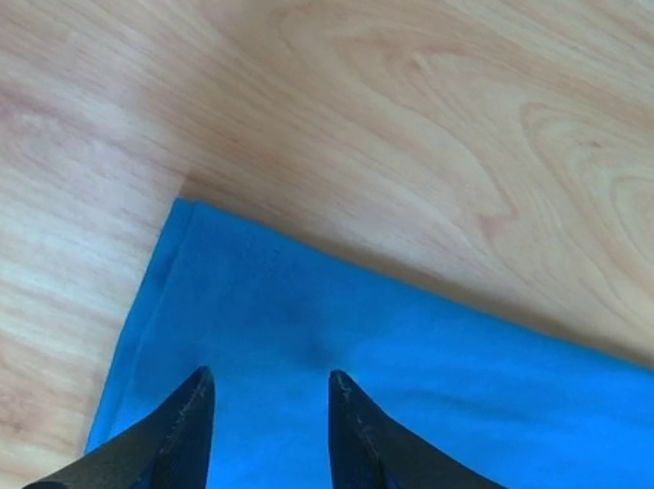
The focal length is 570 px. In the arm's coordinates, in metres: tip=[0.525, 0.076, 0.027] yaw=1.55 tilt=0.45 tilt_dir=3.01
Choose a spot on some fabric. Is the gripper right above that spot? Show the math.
Fabric: at (555, 419)
Spot straight below the gripper: (268, 366)
Gap right in the image ≈ 0.085 m
Gap up in the image ≈ -0.020 m
Image right, in the arm's axes = (cos(yaw), sin(yaw)) = (cos(1.55), sin(1.55)) = (0.021, 1.000)
Image up, in the arm's axes = (-sin(yaw), cos(yaw)) = (-1.000, 0.021)
Move = gap right × image right + gap up × image up = 0.085 × (0.021, 1.000) + (-0.020) × (-1.000, 0.021) = (0.022, 0.085) m
Goal = tip + move = (0.525, 0.076) + (0.022, 0.085) = (0.547, 0.161) m
Length of the move = √(0.022² + 0.085²) = 0.088 m
Lined up (within 0.02 m)? 0.088 ≥ 0.02, so no
